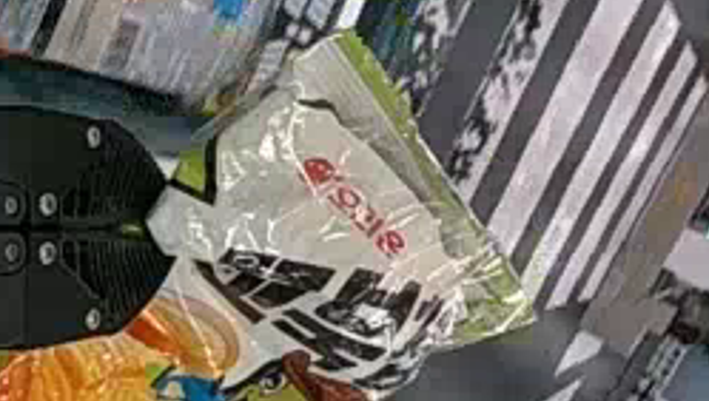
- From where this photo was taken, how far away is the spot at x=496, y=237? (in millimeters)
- About 3368 mm.
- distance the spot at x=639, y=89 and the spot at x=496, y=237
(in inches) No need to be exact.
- About 62 in apart.
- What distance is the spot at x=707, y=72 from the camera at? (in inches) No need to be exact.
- Looks like 208 in.
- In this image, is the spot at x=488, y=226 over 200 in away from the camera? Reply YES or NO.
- NO
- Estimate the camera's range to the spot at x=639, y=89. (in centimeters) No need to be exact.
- 405 cm.
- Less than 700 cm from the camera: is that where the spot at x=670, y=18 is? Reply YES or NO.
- YES
